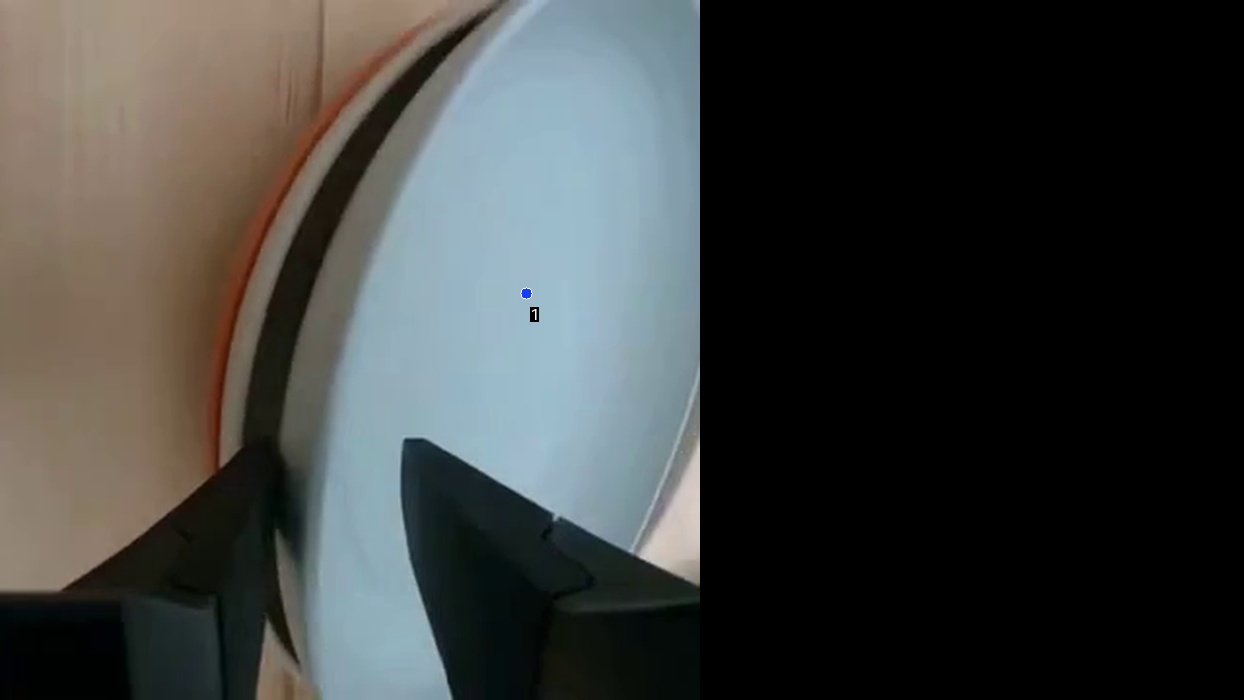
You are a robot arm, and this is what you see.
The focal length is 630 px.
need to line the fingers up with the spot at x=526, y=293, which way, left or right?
right

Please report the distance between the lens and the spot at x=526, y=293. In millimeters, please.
188

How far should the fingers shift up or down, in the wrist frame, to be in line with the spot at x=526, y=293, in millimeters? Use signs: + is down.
-7

